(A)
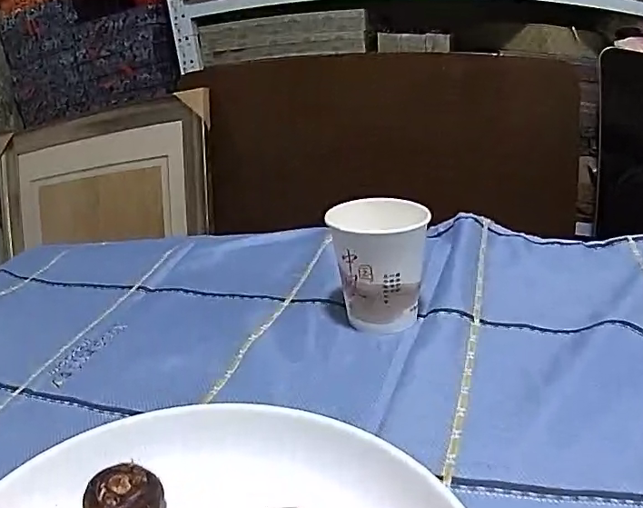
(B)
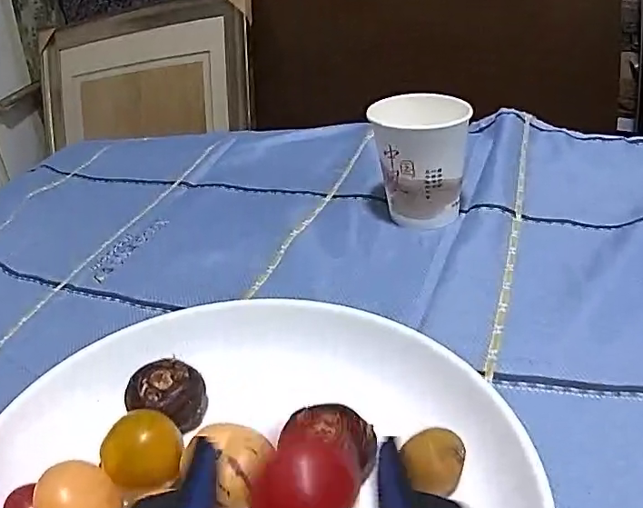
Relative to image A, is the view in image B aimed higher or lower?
lower

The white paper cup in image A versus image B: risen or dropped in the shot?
dropped

